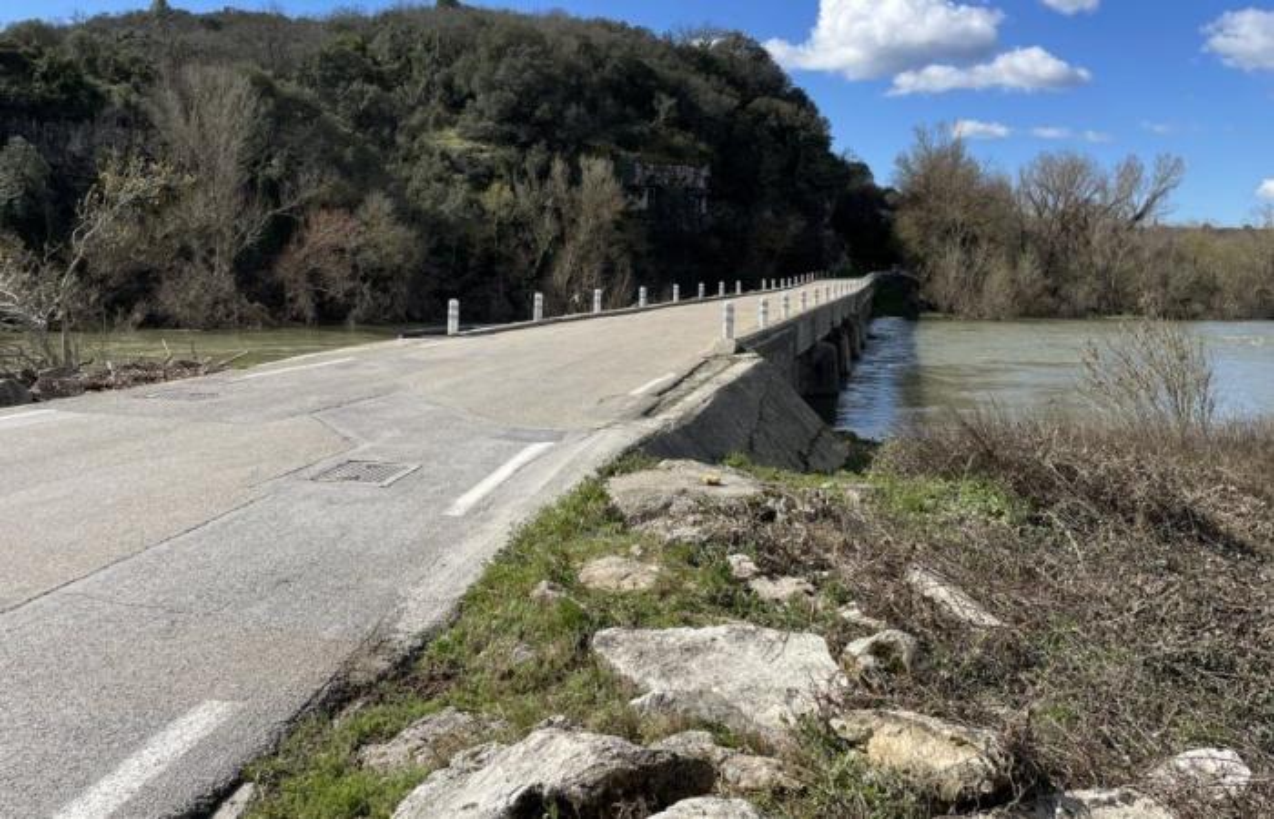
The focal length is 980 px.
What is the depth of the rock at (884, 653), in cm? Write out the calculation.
Edge pixels: (841, 653), (918, 648)
True size ≈ 32.1 cm
Size in the image = sqrt((918 - 841)^2 + (653 - 648)^2) = 77 px
Distance from the camera = focal length * true size / size in the image = 980 * 32.1 / 77 = 408.5 cm
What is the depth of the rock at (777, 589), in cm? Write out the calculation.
Edge pixels: (750, 589), (815, 589)
True size ≈ 34.8 cm
Size in the image = 815 - 750 = 65 px
Distance from the camera = focal length * true size / size in the image = 980 * 34.8 / 65 = 524.7 cm
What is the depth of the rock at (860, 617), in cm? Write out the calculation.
Edge pixels: (839, 606), (884, 629)
True size ≈ 24.5 cm
Size in the image = sqrt((884 - 839)^2 + (629 - 606)^2) = 51 px
Distance from the camera = focal length * true size / size in the image = 980 * 24.5 / 51 = 470.8 cm
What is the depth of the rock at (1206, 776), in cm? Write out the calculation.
Edge pixels: (1146, 775), (1251, 780)
True size ≈ 34.5 cm
Size in the image = sqrt((1251 - 1146)^2 + (780 - 775)^2) = 105 px
Distance from the camera = focal length * true size / size in the image = 980 * 34.5 / 105 = 322.0 cm
